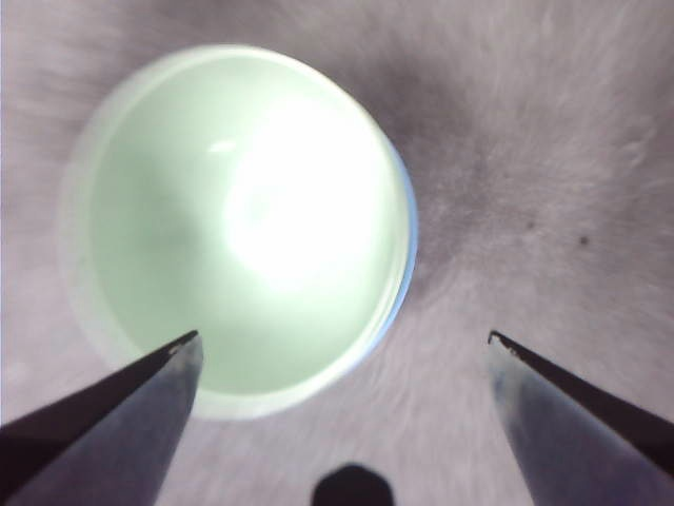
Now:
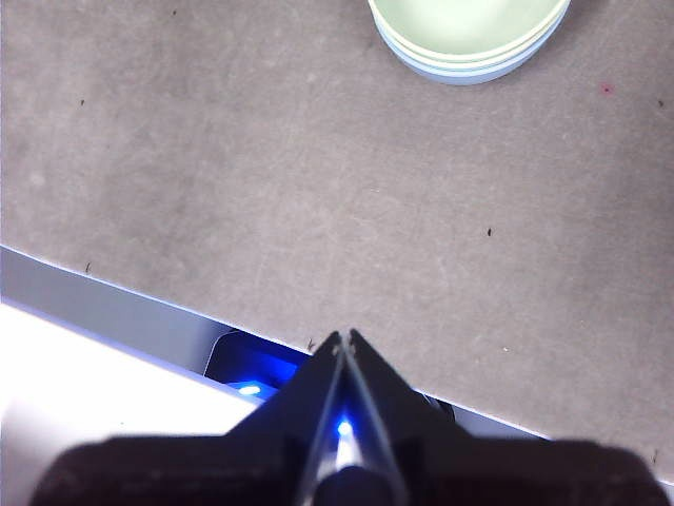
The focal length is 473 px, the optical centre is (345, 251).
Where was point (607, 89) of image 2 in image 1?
out of view
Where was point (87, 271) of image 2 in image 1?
out of view
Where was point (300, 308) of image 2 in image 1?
out of view
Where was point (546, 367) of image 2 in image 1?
out of view
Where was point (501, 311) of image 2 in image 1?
out of view
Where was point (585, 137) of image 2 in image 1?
out of view
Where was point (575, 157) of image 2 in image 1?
out of view
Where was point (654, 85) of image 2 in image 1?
out of view
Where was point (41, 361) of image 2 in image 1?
out of view
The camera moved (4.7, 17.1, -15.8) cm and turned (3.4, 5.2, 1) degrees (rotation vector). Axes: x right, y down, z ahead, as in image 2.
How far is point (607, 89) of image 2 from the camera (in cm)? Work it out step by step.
Same point in image 1: out of view, so can't triangulate
Depth ≈ 34.9 cm
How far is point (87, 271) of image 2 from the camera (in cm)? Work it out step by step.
Same point in image 1: out of view, so can't triangulate
Depth ≈ 42.7 cm
